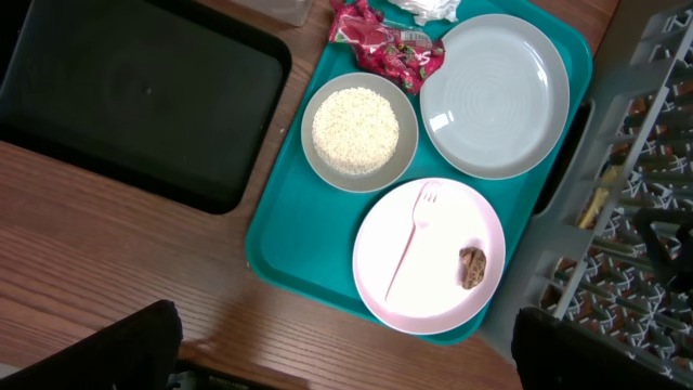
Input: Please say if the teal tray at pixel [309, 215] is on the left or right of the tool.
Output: Left
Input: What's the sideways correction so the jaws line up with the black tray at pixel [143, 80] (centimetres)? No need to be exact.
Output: Left 21 centimetres
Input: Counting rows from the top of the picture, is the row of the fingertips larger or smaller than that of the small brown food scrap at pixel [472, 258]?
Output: Larger
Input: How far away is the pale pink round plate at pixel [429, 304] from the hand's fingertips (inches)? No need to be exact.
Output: 14 inches
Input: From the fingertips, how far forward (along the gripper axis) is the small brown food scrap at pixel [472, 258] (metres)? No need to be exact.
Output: 0.28 metres
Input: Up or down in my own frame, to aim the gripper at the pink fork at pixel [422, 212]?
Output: Down
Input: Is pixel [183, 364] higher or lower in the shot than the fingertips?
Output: Lower
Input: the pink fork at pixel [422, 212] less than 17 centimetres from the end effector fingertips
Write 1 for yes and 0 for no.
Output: 0
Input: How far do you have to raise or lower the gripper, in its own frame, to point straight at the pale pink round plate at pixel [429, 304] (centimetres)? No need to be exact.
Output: Down 24 centimetres
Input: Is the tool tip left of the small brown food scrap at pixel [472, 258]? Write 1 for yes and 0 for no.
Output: 1
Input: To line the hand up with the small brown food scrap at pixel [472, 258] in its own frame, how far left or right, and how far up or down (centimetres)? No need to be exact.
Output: Right 15 centimetres, then down 18 centimetres
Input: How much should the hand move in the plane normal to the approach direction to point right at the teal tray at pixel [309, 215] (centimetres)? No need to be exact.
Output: Left 4 centimetres, then down 12 centimetres
